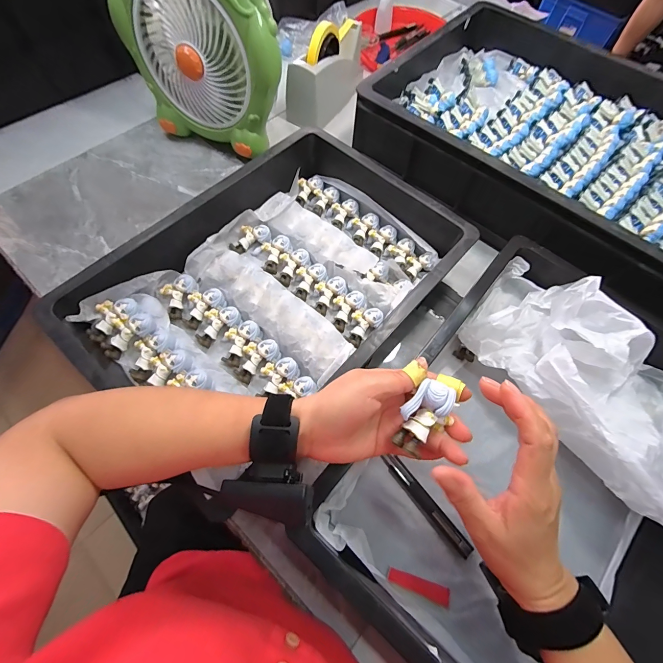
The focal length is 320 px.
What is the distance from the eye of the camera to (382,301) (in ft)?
1.449

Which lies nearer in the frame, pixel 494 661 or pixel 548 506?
pixel 548 506

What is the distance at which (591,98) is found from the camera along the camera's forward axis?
0.574 metres

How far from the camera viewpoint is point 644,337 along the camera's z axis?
0.365 m

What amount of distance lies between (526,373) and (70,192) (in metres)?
0.797

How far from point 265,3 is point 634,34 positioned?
3.930ft

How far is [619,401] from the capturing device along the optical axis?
1.238 feet

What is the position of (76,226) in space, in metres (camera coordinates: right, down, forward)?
(-0.439, -0.181, 0.556)

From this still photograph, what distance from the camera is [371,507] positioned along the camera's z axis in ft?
1.157

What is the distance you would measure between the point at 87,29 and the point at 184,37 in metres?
0.359

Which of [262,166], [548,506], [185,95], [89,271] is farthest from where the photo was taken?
[185,95]

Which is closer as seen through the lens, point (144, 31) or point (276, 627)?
point (276, 627)

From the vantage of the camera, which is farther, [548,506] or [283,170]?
[283,170]

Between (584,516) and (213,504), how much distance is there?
0.405m

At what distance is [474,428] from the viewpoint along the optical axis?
408 millimetres

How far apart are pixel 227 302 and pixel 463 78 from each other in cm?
62.0

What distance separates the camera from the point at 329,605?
327mm

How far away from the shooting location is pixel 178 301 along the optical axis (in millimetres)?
445

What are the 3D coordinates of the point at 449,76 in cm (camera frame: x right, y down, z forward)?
(22.9, -49.7, 62.9)

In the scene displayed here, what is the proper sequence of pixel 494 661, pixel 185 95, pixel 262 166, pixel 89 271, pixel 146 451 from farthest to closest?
1. pixel 185 95
2. pixel 262 166
3. pixel 89 271
4. pixel 494 661
5. pixel 146 451

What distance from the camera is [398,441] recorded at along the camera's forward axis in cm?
25.9

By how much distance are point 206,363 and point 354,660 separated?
332mm

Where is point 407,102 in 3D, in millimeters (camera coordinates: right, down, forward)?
(130, -390, 551)
